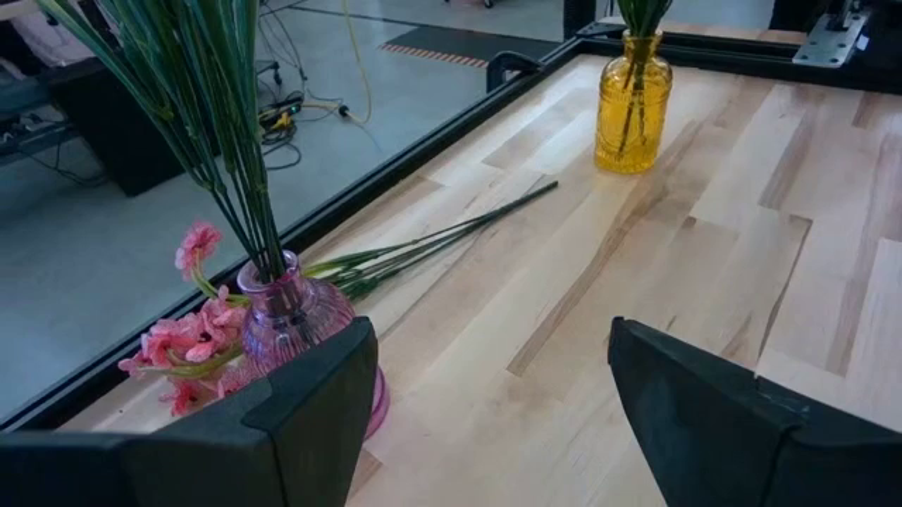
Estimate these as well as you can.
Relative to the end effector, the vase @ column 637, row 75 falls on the right.
